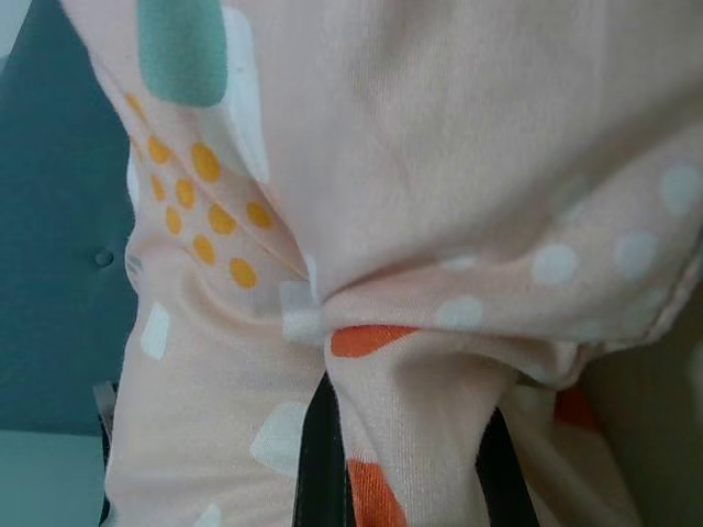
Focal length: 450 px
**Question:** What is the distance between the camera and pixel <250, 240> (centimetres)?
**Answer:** It's roughly 9.6 centimetres from the lens.

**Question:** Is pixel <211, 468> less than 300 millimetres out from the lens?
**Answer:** yes

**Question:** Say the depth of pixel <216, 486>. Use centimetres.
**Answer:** 11.1 centimetres, roughly.

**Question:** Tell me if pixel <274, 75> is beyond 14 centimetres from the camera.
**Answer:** no

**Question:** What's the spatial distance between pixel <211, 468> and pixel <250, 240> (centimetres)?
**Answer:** I get 6.1 centimetres.

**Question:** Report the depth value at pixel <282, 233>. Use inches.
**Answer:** Estimated at 3.5 inches.

